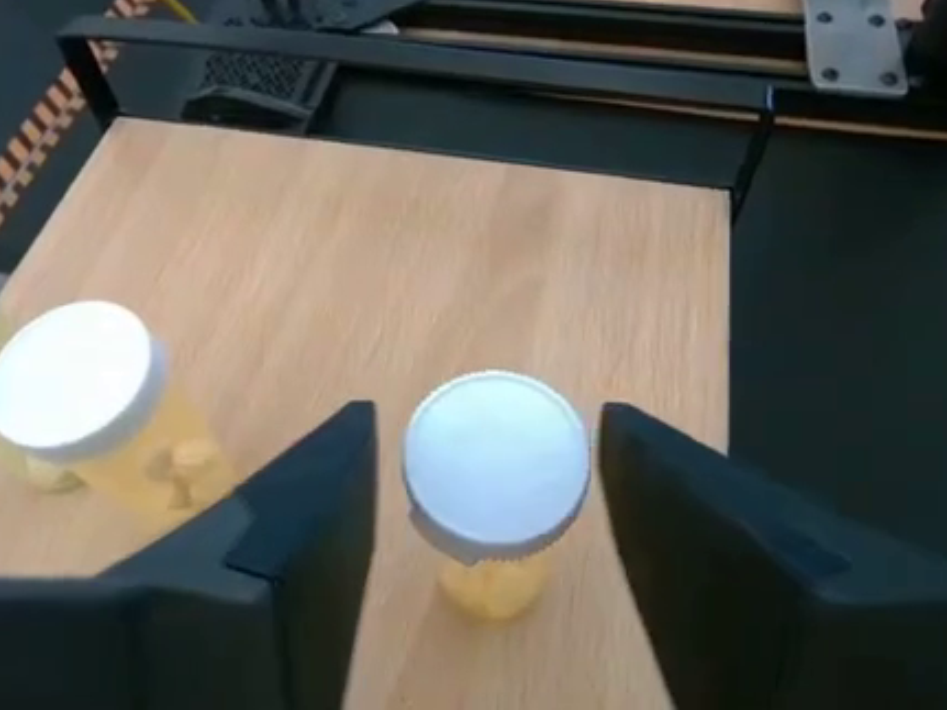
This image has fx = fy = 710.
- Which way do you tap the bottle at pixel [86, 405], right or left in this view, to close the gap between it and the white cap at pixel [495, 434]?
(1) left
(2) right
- 2
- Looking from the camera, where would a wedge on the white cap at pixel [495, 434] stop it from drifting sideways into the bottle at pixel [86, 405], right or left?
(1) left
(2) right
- 1
